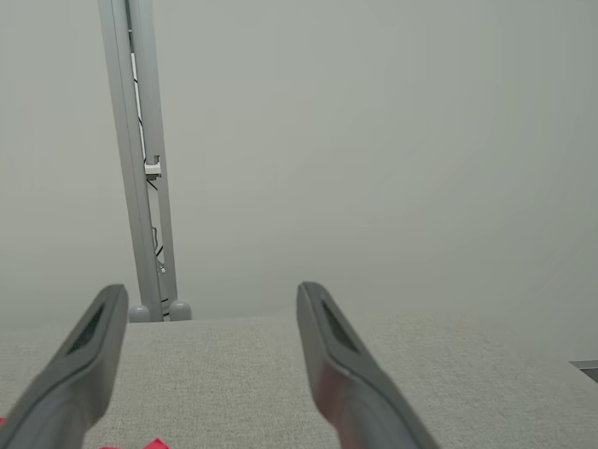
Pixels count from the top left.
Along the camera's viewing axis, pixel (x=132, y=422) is 0.294 meters out.
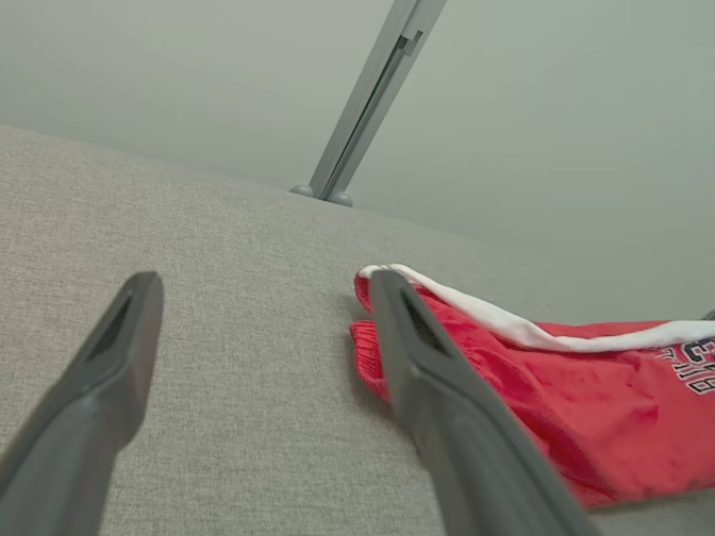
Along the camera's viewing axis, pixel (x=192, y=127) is 0.679 meters out.
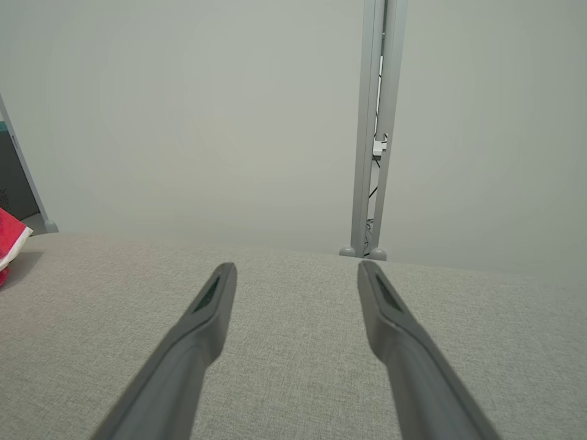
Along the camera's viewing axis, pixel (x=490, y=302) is 0.343 meters out.
